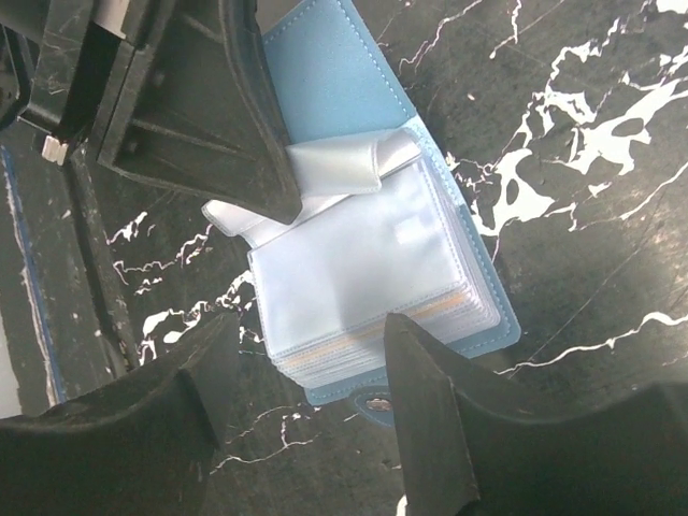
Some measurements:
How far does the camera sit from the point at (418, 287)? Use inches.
About 6.6in
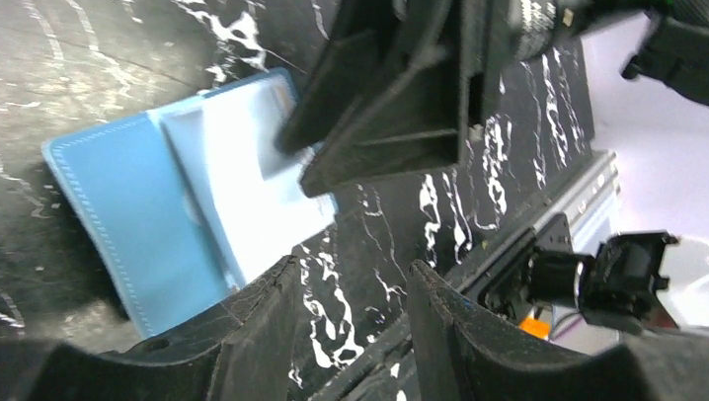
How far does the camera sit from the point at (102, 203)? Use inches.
About 7.4in
